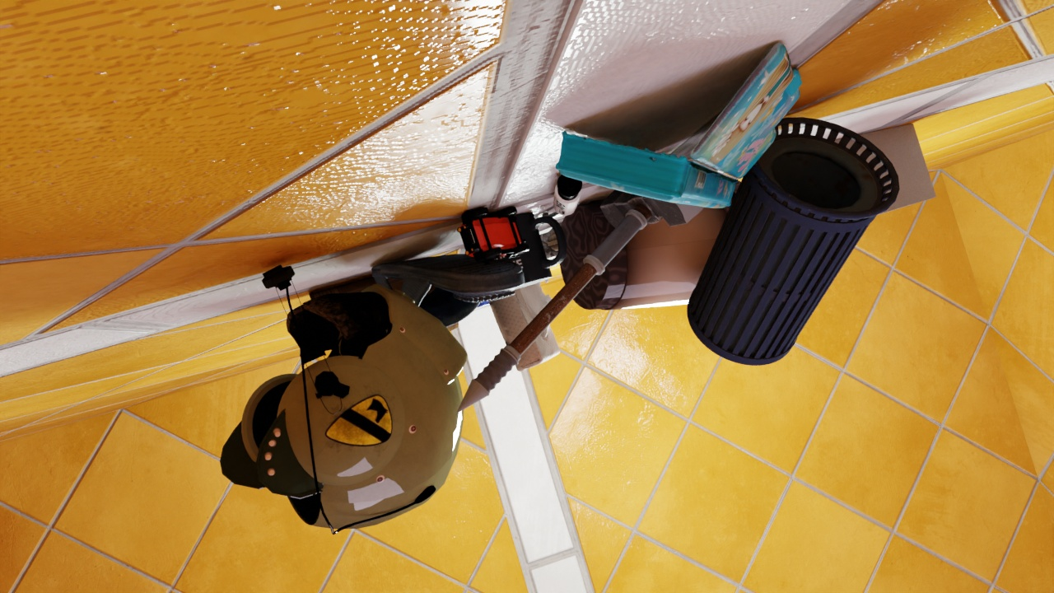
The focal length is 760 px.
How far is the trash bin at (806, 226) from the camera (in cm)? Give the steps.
Opposite edges: (855, 132), (711, 351)
Real span across the line of sight ~ 27.4 cm
Span in pixels = sqrt((855 - 711)**2 + (351 - 132)**2) = 262 px
Distance from the camera = focal length * real span / span in pixels = 760 * 27.4 / 262 = 79.5 cm
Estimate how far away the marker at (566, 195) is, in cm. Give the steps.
Opposite edges: (562, 175), (562, 217)
Real span across the line of sight ~ 4.1 cm
Span in pixels = 217 - 175 = 42 px
Distance from the camera = focal length * real span / span in pixels = 760 * 4.1 / 42 = 74.2 cm
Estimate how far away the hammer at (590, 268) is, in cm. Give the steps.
Opposite edges: (459, 407), (693, 206)
Real span across the line of sight ~ 30.7 cm
Span in pixels = sqrt((693 - 459)**2 + (407 - 206)**2) = 308 px
Distance from the camera = focal length * real span / span in pixels = 760 * 30.7 / 308 = 75.8 cm
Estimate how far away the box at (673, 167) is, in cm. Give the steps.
Opposite edges: (559, 173), (799, 71)
Real span across the line of sight ~ 20.3 cm
Span in pixels = sqrt((799 - 559)**2 + (173 - 71)**2) = 261 px
Distance from the camera = focal length * real span / span in pixels = 760 * 20.3 / 261 = 59.1 cm
